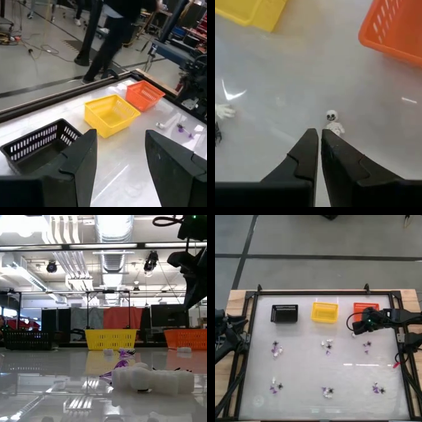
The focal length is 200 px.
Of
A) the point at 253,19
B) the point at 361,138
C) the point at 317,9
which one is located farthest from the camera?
the point at 317,9

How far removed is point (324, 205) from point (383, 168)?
16.9 cm

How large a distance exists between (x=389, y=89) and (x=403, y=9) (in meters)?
0.077

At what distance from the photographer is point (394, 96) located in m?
0.203

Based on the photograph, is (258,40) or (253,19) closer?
(253,19)

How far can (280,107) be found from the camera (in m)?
0.235

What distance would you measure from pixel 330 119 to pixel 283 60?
8.7 centimetres

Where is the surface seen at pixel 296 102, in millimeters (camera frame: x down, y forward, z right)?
(-2, 230, -25)

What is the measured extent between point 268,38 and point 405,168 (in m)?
0.204

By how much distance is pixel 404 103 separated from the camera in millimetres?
200

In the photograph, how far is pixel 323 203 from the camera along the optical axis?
0.215m

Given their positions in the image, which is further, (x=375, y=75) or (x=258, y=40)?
(x=258, y=40)

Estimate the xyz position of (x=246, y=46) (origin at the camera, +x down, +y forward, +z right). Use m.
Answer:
(-0.071, 0.253, -0.090)

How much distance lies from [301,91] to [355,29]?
0.085 meters

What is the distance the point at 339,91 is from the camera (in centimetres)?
21.8

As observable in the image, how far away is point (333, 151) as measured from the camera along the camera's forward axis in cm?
8.1

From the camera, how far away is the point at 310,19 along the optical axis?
0.758ft

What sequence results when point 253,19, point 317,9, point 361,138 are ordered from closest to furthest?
point 253,19 < point 361,138 < point 317,9

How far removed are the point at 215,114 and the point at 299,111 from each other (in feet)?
0.386

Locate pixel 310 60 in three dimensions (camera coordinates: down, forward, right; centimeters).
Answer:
(-4.8, 22.9, -0.9)

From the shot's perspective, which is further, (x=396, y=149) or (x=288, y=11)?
(x=288, y=11)

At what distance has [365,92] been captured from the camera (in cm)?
21.0

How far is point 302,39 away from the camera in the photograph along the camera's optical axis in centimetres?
23.3
